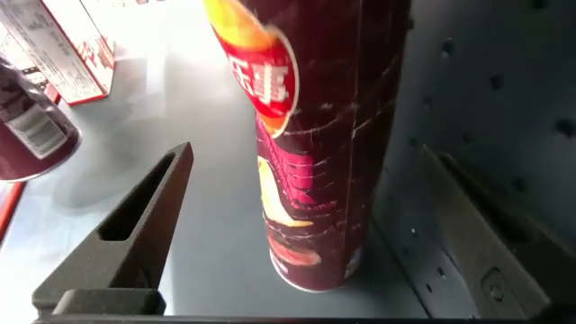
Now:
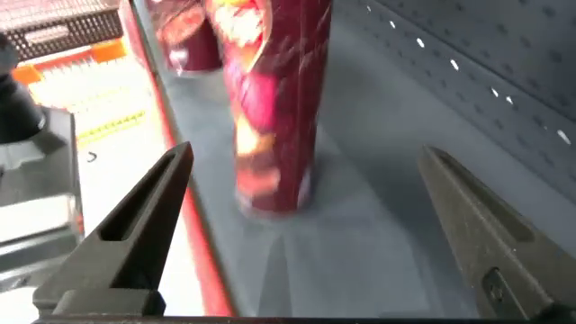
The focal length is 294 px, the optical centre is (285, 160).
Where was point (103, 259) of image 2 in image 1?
on the gripper
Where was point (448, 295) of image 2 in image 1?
out of view
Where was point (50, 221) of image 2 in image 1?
out of view
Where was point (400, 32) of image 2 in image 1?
hidden
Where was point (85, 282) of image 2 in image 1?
on the gripper
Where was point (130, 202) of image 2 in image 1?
on the gripper
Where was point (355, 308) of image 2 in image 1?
out of view
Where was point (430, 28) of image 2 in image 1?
hidden
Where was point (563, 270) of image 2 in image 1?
on the gripper
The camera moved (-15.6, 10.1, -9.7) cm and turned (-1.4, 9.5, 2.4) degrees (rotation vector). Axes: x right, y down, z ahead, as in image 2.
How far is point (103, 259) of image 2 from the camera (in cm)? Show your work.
Match in image 1: it moves with the camera, so can't triangulate
Estimated depth ≈ 7.1 cm
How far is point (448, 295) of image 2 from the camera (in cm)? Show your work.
Match in image 1: out of view, so can't triangulate
Estimated depth ≈ 21.1 cm
